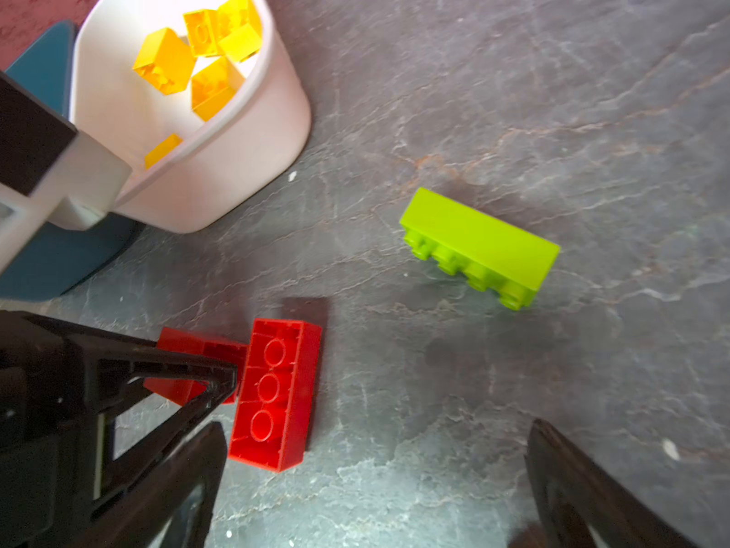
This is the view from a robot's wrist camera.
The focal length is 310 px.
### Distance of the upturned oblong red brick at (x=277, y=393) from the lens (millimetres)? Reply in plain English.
From the viewpoint of this photo, the upturned oblong red brick at (x=277, y=393) is 154 millimetres away.

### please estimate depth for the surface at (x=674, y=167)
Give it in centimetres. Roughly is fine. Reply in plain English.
Measured from the camera, the surface at (x=674, y=167) is 13 centimetres away.

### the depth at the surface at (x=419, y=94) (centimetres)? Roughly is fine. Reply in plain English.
Relative to the camera, the surface at (x=419, y=94) sits at a depth of 20 centimetres.

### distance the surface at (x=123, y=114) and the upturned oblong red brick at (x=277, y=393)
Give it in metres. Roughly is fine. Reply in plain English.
A straight line from the surface at (x=123, y=114) to the upturned oblong red brick at (x=277, y=393) would be 0.27 metres long.

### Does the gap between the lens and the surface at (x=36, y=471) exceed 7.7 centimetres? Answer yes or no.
yes

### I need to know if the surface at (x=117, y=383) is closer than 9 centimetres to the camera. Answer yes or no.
no

